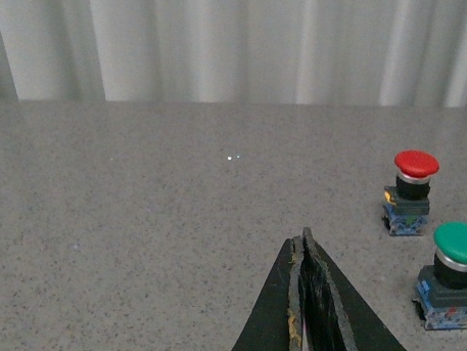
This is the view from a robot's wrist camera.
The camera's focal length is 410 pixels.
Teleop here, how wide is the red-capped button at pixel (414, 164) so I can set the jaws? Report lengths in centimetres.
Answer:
3.8
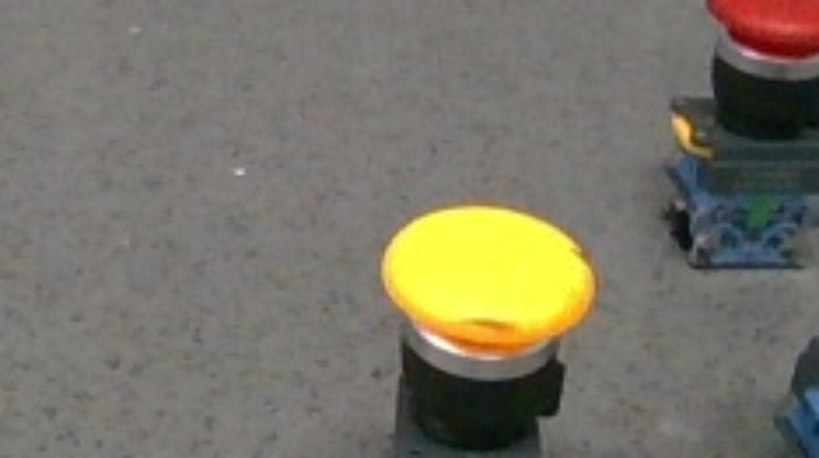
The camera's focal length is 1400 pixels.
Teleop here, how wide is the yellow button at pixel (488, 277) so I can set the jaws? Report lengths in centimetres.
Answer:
4.0
